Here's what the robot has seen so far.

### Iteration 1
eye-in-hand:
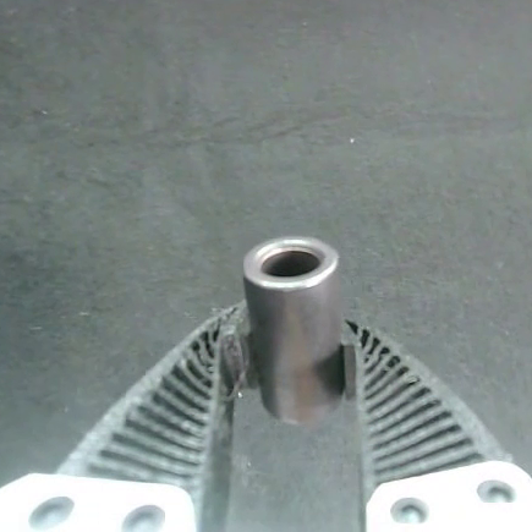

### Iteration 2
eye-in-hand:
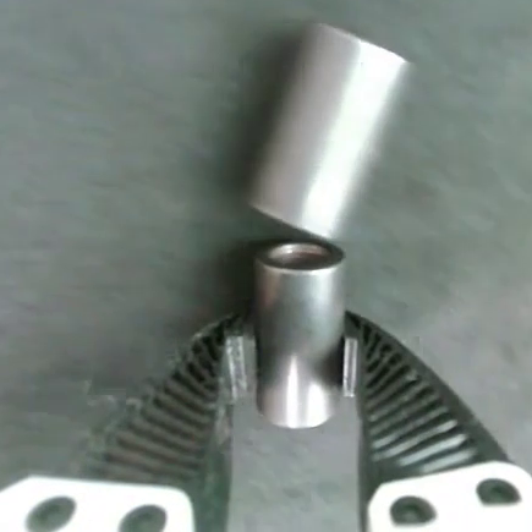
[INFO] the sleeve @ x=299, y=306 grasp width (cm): 1.9
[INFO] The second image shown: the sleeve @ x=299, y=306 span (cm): 4.0
